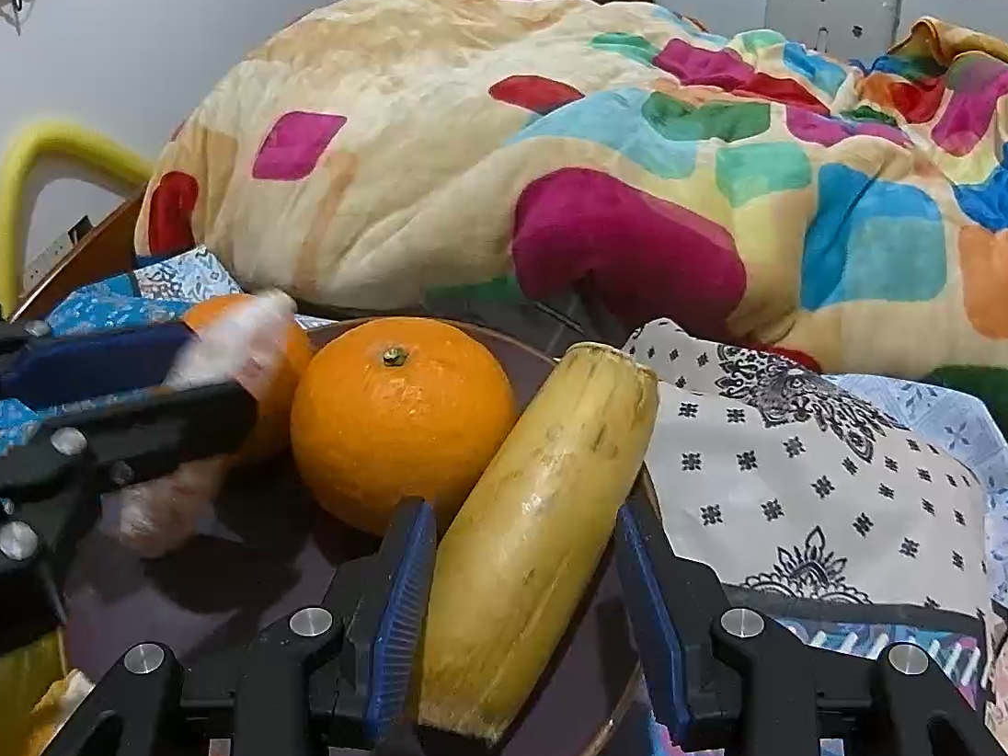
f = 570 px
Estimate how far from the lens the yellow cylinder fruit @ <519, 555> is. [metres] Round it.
approximately 0.12 metres

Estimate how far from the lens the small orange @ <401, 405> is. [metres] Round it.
approximately 0.14 metres

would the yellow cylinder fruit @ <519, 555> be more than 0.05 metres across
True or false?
false

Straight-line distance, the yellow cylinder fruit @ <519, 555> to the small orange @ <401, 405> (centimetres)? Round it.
approximately 5 centimetres

